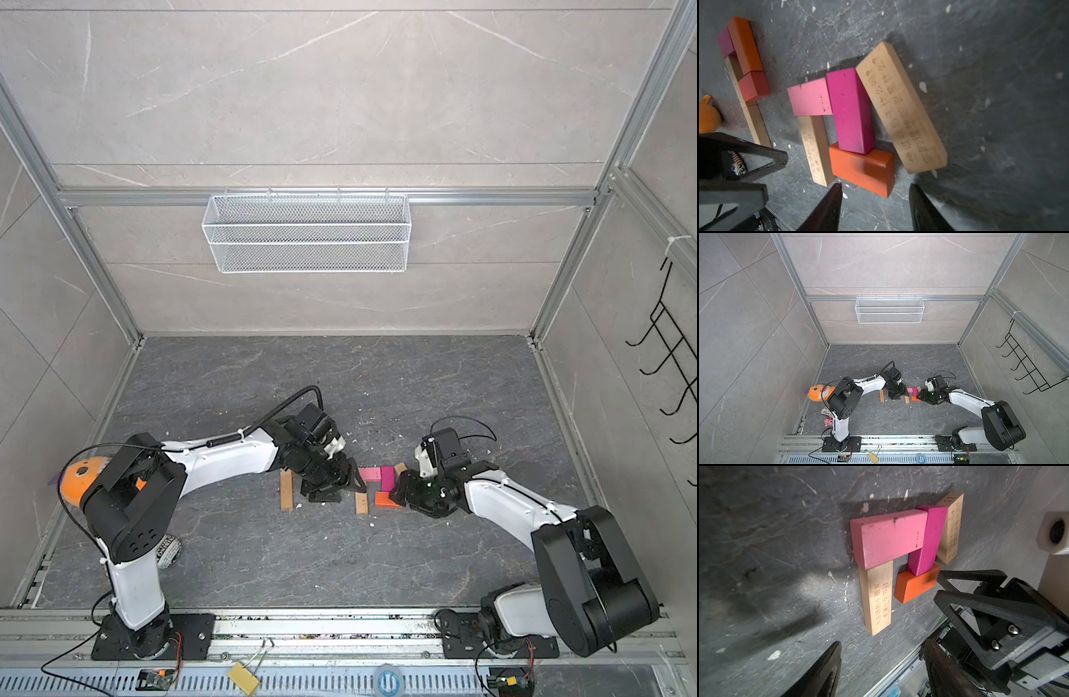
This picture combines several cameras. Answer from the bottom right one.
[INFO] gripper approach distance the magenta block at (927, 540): 2.2 inches
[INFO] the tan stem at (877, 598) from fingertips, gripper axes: left by 0.2 inches; up by 0.9 inches; forward by 1.1 inches
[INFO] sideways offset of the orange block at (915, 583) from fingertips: right by 1.3 inches
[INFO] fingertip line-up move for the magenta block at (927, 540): right by 1.5 inches; up by 2.5 inches
